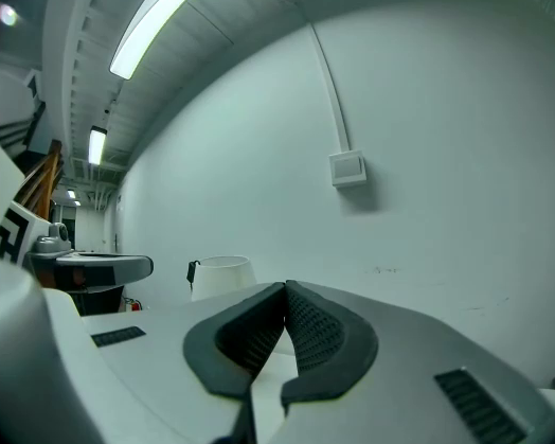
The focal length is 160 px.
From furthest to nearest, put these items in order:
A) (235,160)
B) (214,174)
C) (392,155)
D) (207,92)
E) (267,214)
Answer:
(207,92), (214,174), (235,160), (267,214), (392,155)

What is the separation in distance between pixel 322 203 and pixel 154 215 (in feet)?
4.38

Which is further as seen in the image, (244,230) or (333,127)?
(244,230)

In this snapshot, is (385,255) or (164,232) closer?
(385,255)

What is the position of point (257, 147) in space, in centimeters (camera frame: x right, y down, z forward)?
(-7.8, -28.0, 56.5)

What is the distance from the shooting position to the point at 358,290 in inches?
14.93

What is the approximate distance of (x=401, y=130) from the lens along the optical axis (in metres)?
0.31

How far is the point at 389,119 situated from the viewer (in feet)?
1.06

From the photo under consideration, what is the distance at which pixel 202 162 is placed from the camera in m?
0.77

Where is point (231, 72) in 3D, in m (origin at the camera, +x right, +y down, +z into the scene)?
(-0.299, -0.890, 0.709)

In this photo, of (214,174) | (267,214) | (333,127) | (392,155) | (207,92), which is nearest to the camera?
(392,155)

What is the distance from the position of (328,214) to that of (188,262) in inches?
30.48

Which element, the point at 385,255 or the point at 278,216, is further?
the point at 278,216

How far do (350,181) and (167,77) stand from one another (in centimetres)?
181.7

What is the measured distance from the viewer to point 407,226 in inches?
12.52

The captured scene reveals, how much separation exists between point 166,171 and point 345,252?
1.28 metres

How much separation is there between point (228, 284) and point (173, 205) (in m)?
0.83

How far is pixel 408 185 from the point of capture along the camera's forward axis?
0.31 meters

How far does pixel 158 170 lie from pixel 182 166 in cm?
50.4

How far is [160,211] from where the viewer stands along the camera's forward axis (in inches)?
41.71

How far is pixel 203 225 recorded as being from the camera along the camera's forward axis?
731 mm

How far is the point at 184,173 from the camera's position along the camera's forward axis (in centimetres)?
87.0

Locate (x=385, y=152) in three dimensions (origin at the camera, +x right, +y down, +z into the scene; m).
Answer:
(0.281, -0.178, 0.339)
